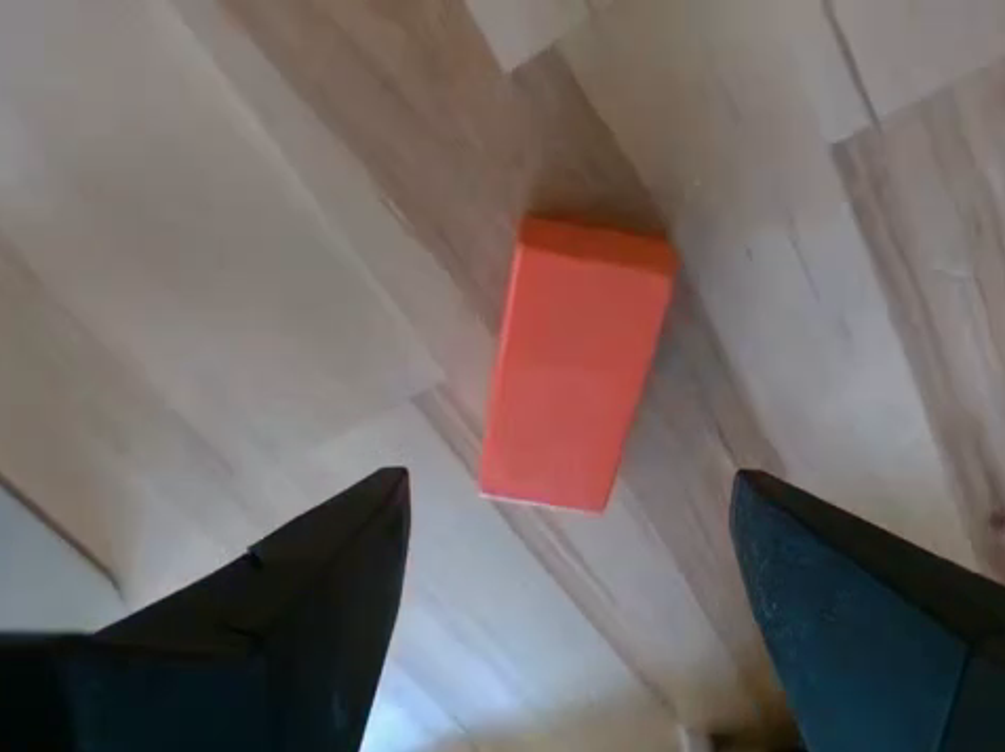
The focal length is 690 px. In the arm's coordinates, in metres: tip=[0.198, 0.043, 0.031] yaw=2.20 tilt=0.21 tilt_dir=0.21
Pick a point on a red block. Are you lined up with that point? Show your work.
Red block: at (578, 365)
Going straight down, the gripper lands at: (586, 393)
Gap right in the image ≈ -0.002 m
Gap up in the image ≈ 0.006 m
Image right, in the arm's axes = (cos(yaw), sin(yaw)) = (cos(2.20), sin(2.20)) = (-0.589, 0.808)
Image up, in the arm's axes = (-sin(yaw), cos(yaw)) = (-0.808, -0.589)
Move = gap right · image right + gap up · image up = -0.002 · (-0.589, 0.808) + 0.006 · (-0.808, -0.589) = (-0.004, -0.005) m
New position = tip + move = (0.198, 0.043) + (-0.004, -0.005) = (0.194, 0.038) m
Length of the move = √((-0.004)² + (-0.005)²) = 0.006 m
Lined up (within 0.02 m)? 0.006 < 0.02, so yes
